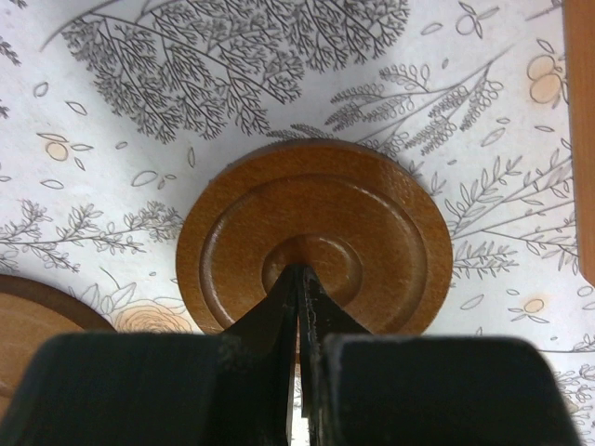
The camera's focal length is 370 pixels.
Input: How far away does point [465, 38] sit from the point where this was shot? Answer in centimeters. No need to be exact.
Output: Around 12 cm.
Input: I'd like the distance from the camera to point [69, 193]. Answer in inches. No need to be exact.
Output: Maybe 6 in.
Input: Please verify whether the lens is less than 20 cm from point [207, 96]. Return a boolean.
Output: true
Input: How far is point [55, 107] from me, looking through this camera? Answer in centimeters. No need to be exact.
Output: 13 cm.
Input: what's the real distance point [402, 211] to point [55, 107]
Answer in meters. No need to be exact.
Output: My estimate is 0.13 m.
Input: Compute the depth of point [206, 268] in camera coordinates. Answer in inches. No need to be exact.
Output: Roughly 6 in from the viewpoint.
